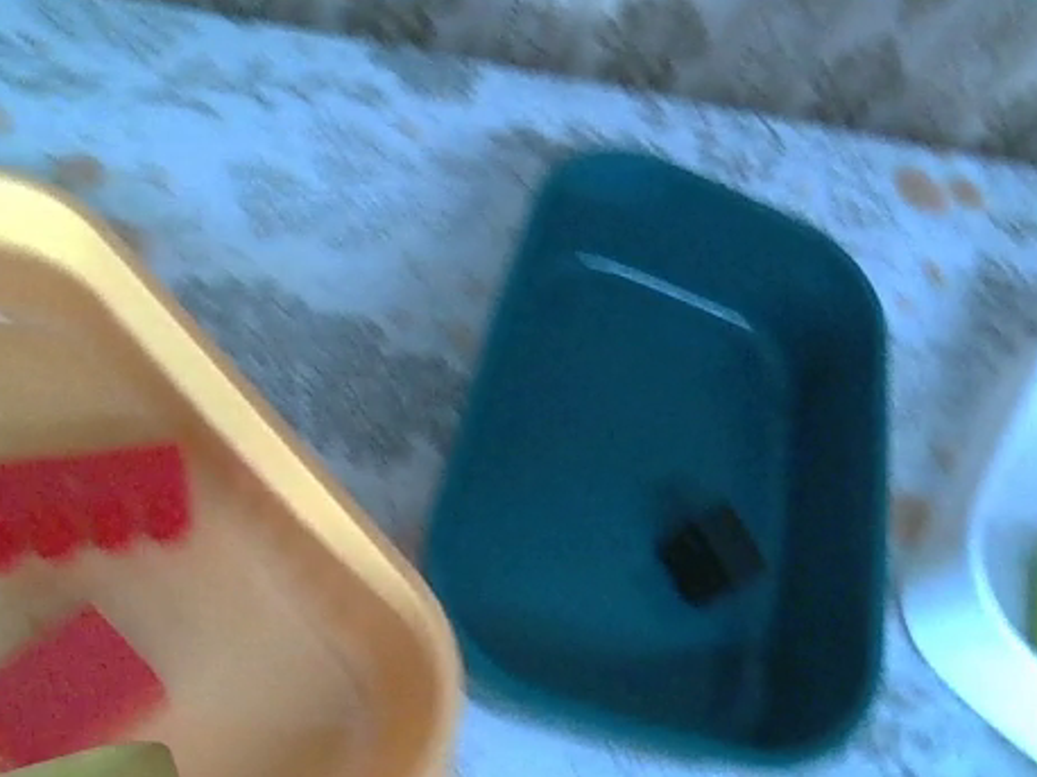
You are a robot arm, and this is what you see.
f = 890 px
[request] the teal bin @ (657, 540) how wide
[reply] 6.4 inches.
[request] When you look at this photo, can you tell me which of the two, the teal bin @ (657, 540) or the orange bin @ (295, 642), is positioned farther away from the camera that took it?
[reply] The teal bin.
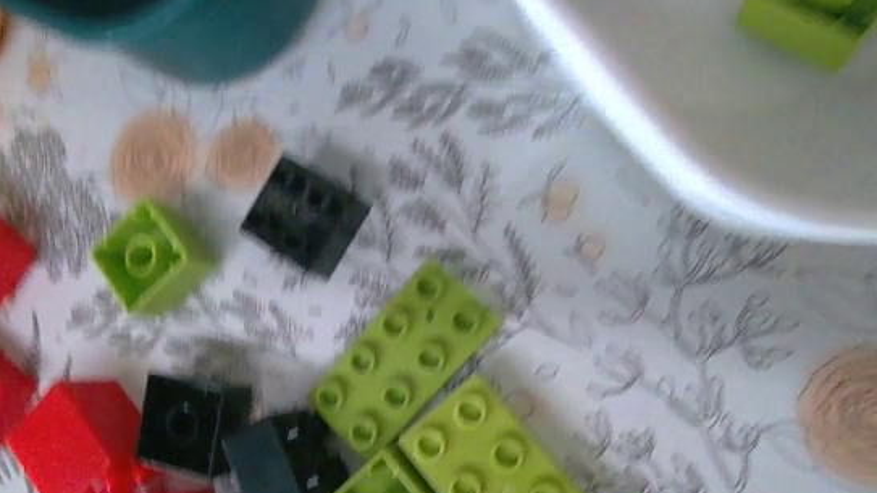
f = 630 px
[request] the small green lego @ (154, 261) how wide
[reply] 1.4 inches.
